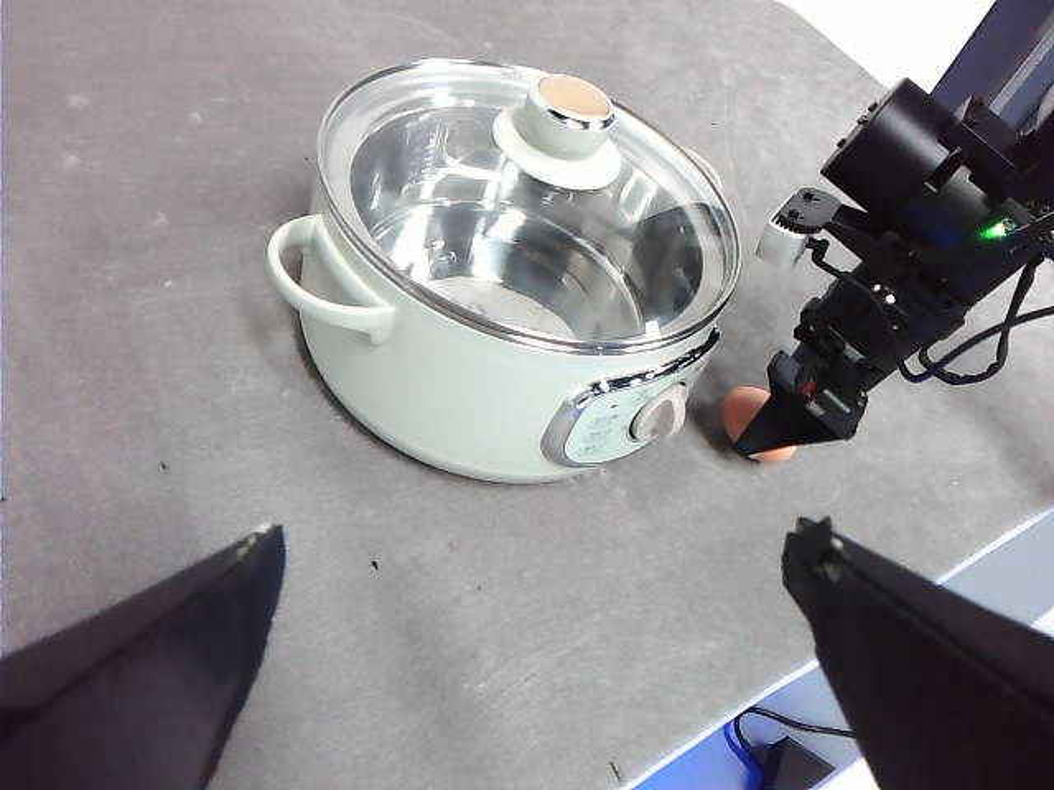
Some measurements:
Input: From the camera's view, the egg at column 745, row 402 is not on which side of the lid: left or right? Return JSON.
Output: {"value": "left"}
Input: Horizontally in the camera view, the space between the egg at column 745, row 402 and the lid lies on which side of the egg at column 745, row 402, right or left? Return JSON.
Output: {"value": "left"}
